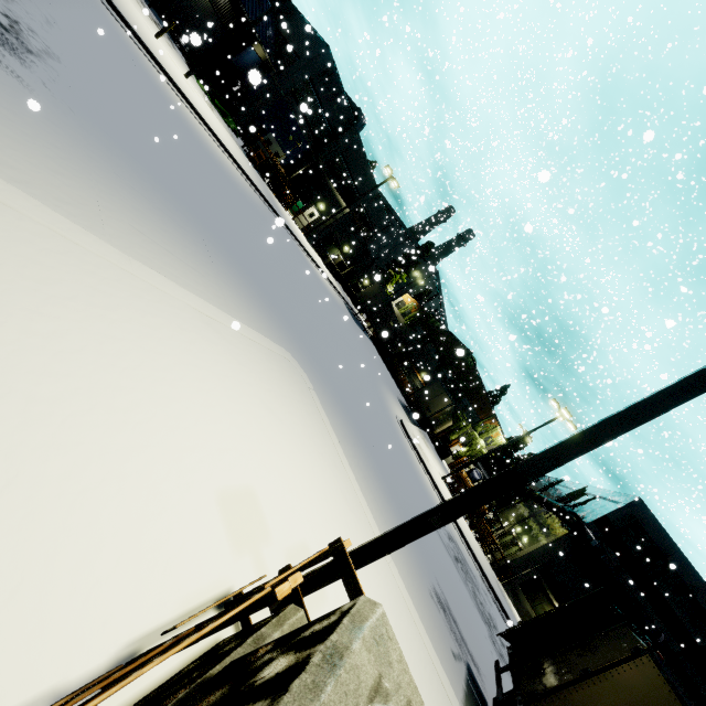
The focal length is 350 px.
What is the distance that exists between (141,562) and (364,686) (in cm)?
225

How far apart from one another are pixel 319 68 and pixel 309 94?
7.07ft

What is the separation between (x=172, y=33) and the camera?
27.0 metres

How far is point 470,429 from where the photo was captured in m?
44.2

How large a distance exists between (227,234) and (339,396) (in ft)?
21.3

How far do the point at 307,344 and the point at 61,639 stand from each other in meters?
10.7

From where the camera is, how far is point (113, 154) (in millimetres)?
6812

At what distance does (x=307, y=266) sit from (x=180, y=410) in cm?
2245

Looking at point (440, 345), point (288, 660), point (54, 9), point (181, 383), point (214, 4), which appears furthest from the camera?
point (440, 345)

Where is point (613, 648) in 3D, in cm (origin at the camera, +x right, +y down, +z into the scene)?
(523, 591, 707)

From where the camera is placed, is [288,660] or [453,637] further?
[453,637]

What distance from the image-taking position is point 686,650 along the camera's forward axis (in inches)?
832

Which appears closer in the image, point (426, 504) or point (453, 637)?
point (453, 637)

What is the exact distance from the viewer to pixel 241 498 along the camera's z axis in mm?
4215

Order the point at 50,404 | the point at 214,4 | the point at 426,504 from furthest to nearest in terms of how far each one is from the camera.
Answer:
the point at 214,4 → the point at 426,504 → the point at 50,404

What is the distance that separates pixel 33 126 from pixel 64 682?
21.6 feet

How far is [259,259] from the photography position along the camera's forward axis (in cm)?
1313

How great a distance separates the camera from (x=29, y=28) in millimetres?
6551

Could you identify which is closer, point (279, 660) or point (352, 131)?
point (279, 660)

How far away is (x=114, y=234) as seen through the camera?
5.35 meters

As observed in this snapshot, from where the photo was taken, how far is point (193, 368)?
480 centimetres

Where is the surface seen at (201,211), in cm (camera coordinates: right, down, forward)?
(-426, -398, 991)

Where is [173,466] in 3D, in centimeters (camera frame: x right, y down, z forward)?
(-180, 113, 354)
